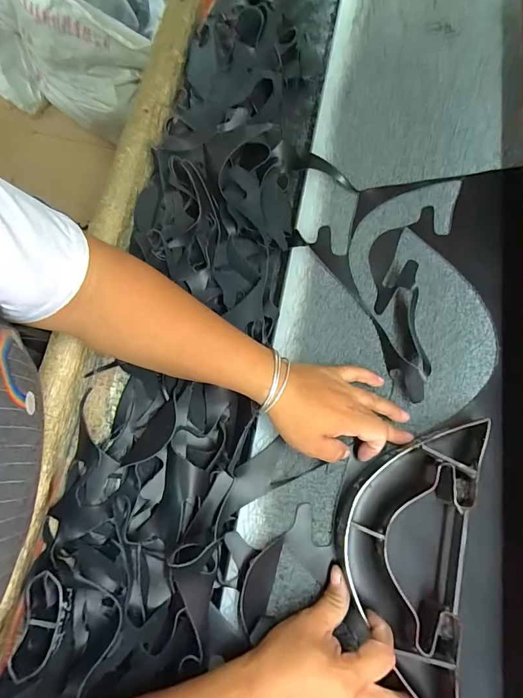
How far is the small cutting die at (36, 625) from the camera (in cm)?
32.8
